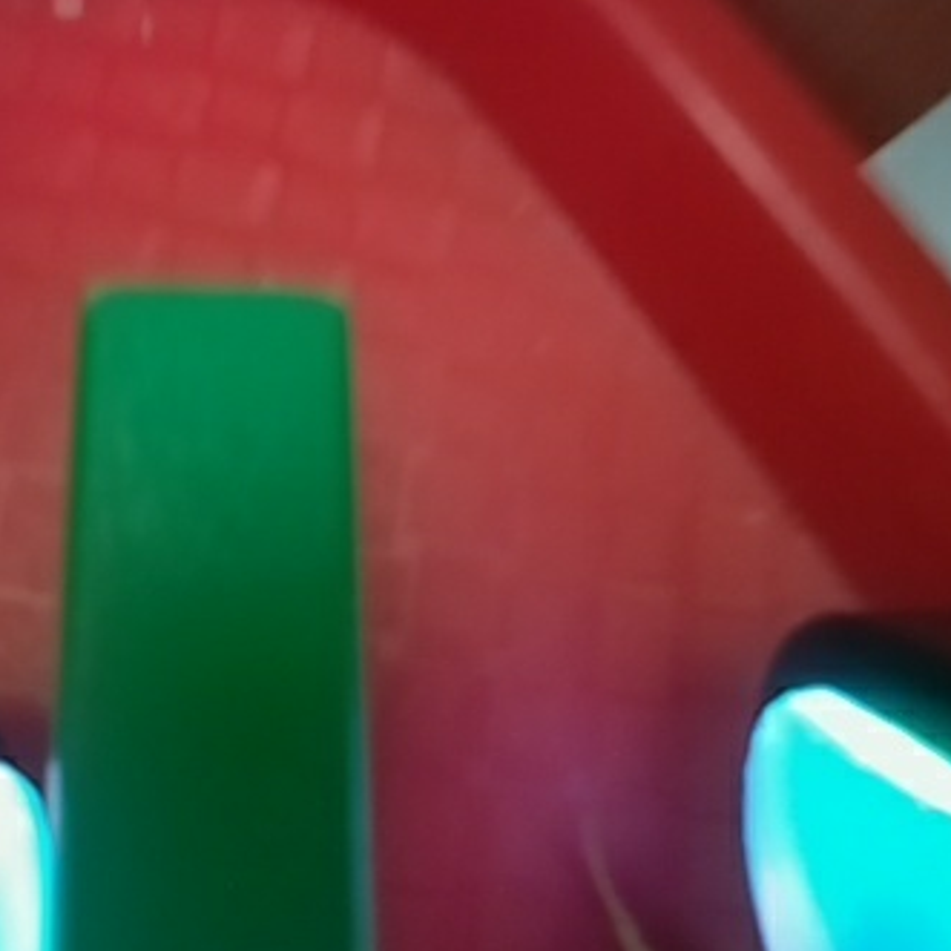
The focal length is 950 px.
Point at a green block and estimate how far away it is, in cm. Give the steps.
Location: (214, 788)
Edge pixels: (64, 672), (360, 672)
Apparent span = 360 - 64 = 296 px
True span ~ 1.5 cm
Distance from the camera = focal length * true span / apparent span = 950 * 1.5 / 296 = 4.8 cm
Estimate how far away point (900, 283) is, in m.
0.075
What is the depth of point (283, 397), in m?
0.053
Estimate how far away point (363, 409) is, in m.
0.082
